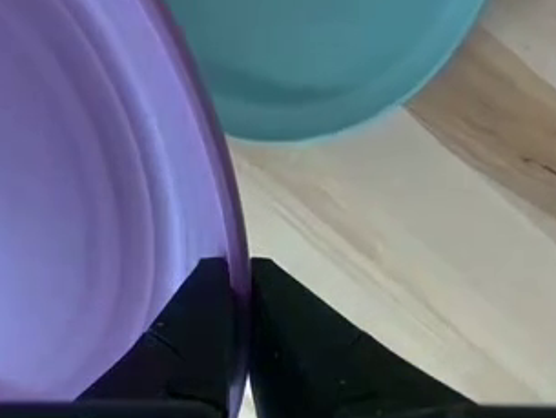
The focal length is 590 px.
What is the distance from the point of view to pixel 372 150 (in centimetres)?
26.8

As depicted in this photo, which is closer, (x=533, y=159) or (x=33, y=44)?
(x=33, y=44)

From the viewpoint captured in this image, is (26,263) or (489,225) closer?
(26,263)

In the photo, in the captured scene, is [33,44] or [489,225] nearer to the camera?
[33,44]

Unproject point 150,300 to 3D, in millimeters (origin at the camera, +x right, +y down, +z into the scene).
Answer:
(-28, 20, 129)

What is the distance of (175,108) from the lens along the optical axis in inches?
4.06

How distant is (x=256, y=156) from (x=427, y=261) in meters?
0.094

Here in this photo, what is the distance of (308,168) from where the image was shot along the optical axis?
287 mm

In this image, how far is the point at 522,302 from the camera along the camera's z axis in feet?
0.917

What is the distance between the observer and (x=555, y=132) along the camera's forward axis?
0.235 meters

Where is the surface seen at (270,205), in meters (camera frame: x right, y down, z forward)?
(-0.005, -0.002, 0.308)

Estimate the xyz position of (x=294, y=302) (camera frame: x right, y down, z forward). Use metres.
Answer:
(0.002, 0.013, 0.087)

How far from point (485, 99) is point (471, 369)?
0.466 feet

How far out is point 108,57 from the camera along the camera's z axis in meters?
0.107

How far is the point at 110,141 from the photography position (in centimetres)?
11.7

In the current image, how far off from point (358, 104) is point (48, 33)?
0.514 feet

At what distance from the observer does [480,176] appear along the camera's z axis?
25.6cm

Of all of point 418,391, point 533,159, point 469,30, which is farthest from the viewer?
point 533,159

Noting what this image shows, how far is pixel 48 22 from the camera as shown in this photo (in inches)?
4.29

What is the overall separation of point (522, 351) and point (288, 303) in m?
0.240

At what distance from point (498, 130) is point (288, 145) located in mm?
83

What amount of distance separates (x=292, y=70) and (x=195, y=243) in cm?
16.1

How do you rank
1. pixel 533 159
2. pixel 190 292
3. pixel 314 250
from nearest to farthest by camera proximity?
1. pixel 190 292
2. pixel 533 159
3. pixel 314 250
